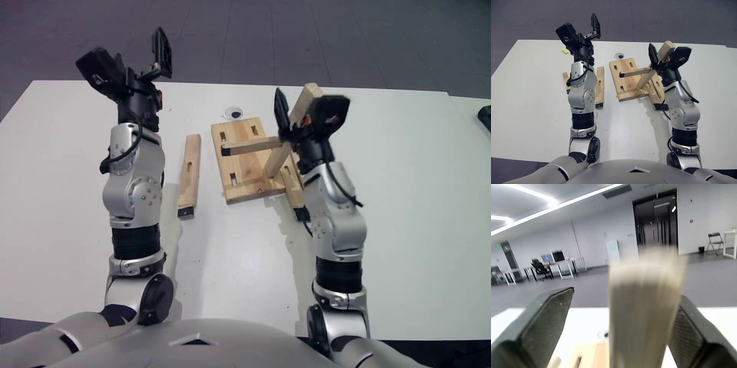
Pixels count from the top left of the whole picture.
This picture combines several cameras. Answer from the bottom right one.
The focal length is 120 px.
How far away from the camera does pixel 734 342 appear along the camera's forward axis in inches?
9.57

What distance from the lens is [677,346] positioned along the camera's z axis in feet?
0.21

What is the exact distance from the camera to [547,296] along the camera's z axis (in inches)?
2.72

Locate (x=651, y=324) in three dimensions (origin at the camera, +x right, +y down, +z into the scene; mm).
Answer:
(19, 20, 56)

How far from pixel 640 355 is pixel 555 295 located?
5.9 cm

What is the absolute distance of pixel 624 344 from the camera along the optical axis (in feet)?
0.20

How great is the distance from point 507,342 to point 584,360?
0.22 metres

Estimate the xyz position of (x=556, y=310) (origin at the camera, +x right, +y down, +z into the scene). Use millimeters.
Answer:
(-35, 17, 72)

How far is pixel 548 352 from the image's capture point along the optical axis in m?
0.07

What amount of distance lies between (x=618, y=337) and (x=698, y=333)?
0.123ft

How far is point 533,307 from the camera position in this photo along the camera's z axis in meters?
0.06

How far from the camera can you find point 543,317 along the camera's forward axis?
0.205 ft

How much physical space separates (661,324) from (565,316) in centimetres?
6.2

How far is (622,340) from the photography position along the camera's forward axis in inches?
2.41

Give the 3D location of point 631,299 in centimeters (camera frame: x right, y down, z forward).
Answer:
(0.8, 0.8, 5.5)

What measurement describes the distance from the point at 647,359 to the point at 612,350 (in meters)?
0.02

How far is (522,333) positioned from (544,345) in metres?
0.02

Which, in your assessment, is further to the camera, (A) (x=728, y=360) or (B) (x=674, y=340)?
(B) (x=674, y=340)

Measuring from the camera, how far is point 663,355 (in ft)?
0.20
